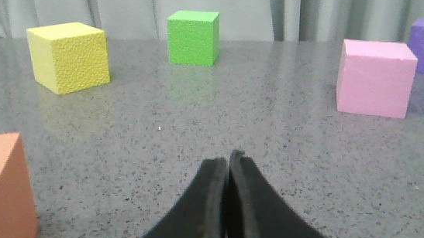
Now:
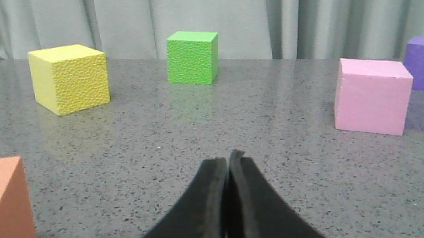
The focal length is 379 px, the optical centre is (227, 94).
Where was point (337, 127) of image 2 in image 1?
[339, 109]
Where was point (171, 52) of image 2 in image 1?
[172, 32]
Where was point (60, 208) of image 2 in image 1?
[60, 187]
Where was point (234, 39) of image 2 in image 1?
[236, 19]
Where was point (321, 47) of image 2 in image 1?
[324, 29]
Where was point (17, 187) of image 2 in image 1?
[16, 165]
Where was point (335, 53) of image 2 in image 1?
[337, 36]
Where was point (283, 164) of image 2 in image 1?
[284, 146]
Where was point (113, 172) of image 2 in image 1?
[114, 152]
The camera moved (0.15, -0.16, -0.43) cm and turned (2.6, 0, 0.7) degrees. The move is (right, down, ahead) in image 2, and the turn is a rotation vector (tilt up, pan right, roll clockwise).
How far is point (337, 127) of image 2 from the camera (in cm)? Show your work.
Same point in image 1: (339, 109)
Lens distortion: small
Without the rotation = (339, 109) rotated by (-2.6, 0, -0.7) degrees = (340, 125)
Shift in x = 340 − 337 = 3 px, too small to triangulate
Depth by eye ≈ 38.2 cm
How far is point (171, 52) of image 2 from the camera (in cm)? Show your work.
Same point in image 1: (172, 32)
Lens distortion: small
Without the rotation = (172, 32) rotated by (-2.6, 0, -0.7) degrees = (172, 50)
Shift in y = 50 − 52 = -2 px, too small to triangulate
Depth by eye ≈ 50.3 cm
